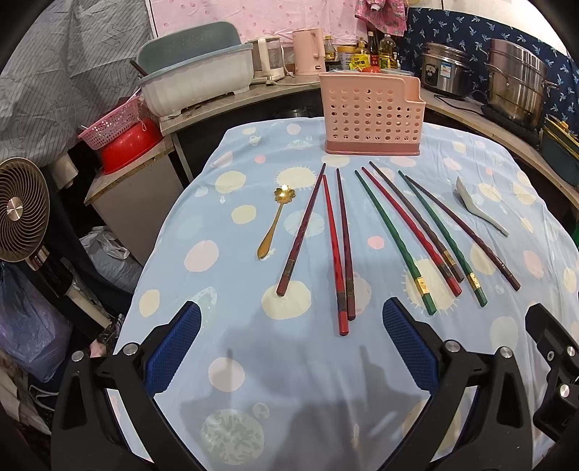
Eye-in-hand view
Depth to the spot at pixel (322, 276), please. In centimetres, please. 21.5 centimetres.
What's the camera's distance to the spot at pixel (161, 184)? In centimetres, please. 64.0 centimetres.
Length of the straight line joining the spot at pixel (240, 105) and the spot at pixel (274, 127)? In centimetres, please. 22.3 centimetres.
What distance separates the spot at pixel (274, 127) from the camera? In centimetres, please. 45.8 centimetres.
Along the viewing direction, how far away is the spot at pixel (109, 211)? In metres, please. 0.571 metres.
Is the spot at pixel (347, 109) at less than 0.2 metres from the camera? No.
